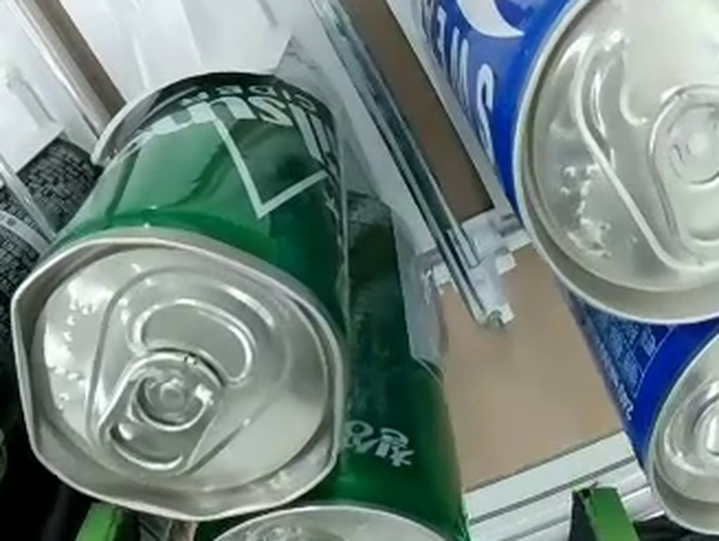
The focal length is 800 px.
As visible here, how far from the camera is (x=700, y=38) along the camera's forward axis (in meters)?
0.092

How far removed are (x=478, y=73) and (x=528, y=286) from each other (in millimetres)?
162

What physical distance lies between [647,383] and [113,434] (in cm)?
8.2

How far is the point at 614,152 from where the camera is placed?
0.318 ft

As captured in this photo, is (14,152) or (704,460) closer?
(704,460)

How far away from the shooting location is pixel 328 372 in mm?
110

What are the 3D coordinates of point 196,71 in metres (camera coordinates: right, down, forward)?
(-0.034, -0.043, 0.166)

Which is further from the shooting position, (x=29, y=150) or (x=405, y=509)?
(x=29, y=150)

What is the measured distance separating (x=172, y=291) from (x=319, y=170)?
0.050 m

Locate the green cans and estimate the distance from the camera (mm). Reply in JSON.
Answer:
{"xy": [179, 374], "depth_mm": 109}

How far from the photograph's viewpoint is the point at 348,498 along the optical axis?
125 millimetres

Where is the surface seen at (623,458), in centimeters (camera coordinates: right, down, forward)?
(17.7, 12.2, 50.0)

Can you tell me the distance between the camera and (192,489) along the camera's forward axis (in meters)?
0.120

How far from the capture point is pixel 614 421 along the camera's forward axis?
11.72 inches

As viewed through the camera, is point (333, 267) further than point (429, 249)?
No

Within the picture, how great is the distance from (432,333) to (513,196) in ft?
0.319

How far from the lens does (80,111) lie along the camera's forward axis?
0.736ft

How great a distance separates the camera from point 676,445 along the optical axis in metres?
0.122
